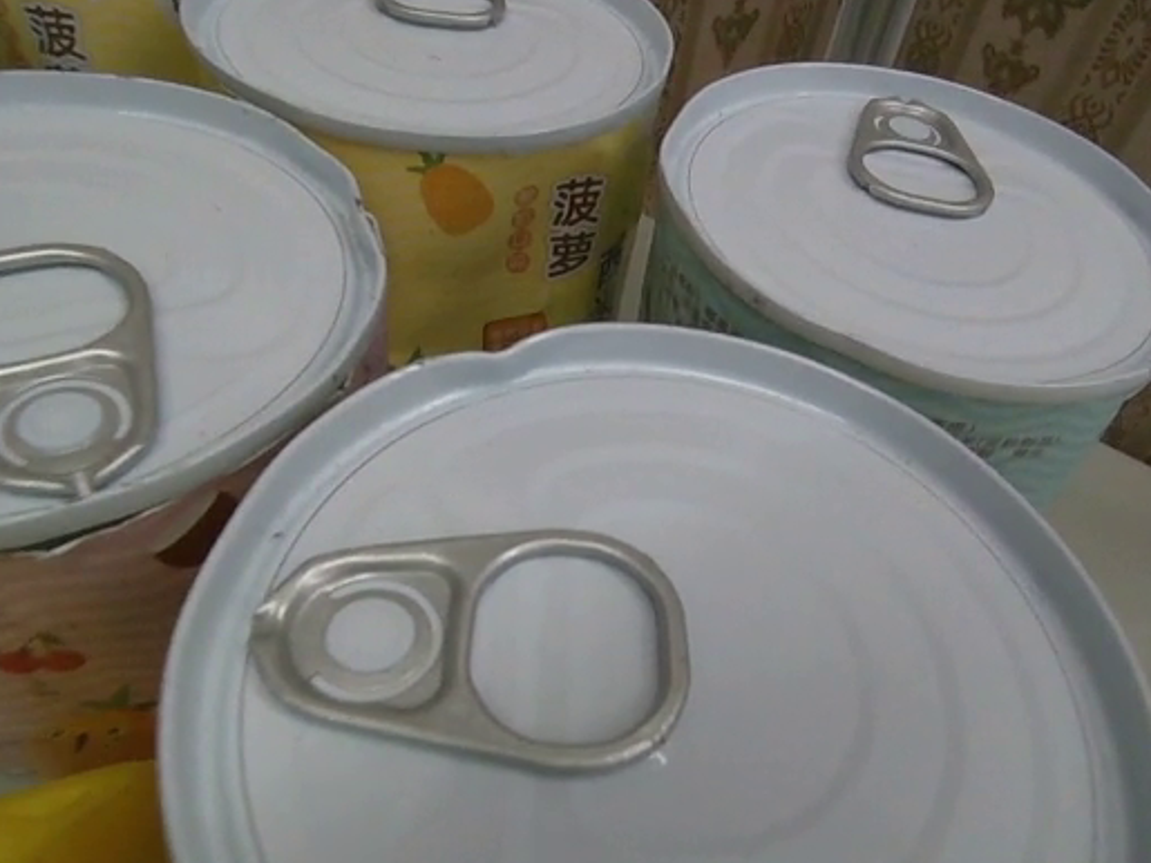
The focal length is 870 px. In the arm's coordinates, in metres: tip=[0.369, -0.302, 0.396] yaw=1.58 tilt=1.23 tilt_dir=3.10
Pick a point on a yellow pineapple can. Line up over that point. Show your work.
Yellow pineapple can: at (16, 5)
Going straight down, the gripper lands at: (625, 796)
Error right in the image ≈ -0.101 m
Error up in the image ≈ 0.110 m
Image right, in the arm's axes = (cos(yaw), sin(yaw)) = (cos(1.58), sin(1.58)) = (-0.009, 1.000)
Image up, in the arm's axes = (-sin(yaw), cos(yaw)) = (-1.000, -0.009)
Move = error right · image right + error up · image up = -0.101 · (-0.009, 1.000) + 0.110 · (-1.000, -0.009) = (-0.109, -0.102) m
New position = tip + move = (0.369, -0.302) + (-0.109, -0.102) = (0.260, -0.404) m
Distance to move = √((-0.109)² + (-0.102)²) = 0.149 m
Lined up to begin with (within 0.02 m)? 0.149 ≥ 0.02, so no
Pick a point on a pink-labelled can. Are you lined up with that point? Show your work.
Pink-labelled can: at (137, 276)
Going straight down, the gripper lands at: (625, 796)
Error right in the image ≈ -0.054 m
Error up in the image ≈ 0.034 m
Image right, in the arm's axes = (cos(yaw), sin(yaw)) = (cos(1.58), sin(1.58)) = (-0.009, 1.000)
Image up, in the arm's axes = (-sin(yaw), cos(yaw)) = (-1.000, -0.009)
Move = error right · image right + error up · image up = -0.054 · (-0.009, 1.000) + 0.034 · (-1.000, -0.009) = (-0.034, -0.054) m
New position = tip + move = (0.369, -0.302) + (-0.034, -0.054) = (0.335, -0.356) m
Distance to move = √((-0.034)² + (-0.054)²) = 0.064 m
Lined up (within 0.02 m)? 0.064 ≥ 0.02, so no
